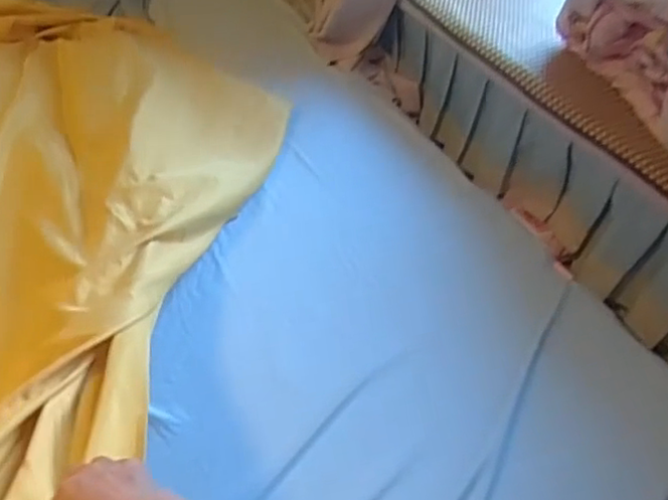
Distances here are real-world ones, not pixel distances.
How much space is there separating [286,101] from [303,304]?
1.666 ft

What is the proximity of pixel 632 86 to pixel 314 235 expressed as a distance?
25.81 inches

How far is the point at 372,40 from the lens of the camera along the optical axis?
156.8 cm

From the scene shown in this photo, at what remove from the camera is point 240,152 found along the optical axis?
1.332 meters

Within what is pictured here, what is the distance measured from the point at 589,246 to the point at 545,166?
182mm

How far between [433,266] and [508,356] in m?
0.217

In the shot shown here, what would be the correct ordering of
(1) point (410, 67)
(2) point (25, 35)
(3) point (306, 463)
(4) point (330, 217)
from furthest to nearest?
(1) point (410, 67) → (2) point (25, 35) → (4) point (330, 217) → (3) point (306, 463)

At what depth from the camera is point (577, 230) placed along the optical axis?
1357 millimetres

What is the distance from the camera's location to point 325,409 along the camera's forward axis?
100.7cm

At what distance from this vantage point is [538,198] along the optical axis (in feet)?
4.661

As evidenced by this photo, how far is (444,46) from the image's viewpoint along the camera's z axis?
1.473 m

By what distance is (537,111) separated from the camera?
130.8 centimetres

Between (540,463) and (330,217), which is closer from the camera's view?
(540,463)

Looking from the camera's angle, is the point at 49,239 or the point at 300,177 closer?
the point at 49,239

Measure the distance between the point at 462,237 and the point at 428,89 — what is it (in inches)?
19.09

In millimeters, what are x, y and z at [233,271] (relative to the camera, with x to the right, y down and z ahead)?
(-177, 37, 1161)

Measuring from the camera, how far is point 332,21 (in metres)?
1.541

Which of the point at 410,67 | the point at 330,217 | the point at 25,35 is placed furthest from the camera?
the point at 410,67

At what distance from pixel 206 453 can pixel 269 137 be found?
68.5 centimetres

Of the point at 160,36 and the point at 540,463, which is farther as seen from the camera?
the point at 160,36

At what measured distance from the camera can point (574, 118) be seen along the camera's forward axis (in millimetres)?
1229

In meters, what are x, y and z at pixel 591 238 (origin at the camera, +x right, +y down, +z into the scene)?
(0.507, -0.022, 1.330)

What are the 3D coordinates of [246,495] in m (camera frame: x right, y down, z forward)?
(-0.121, 0.339, 0.912)
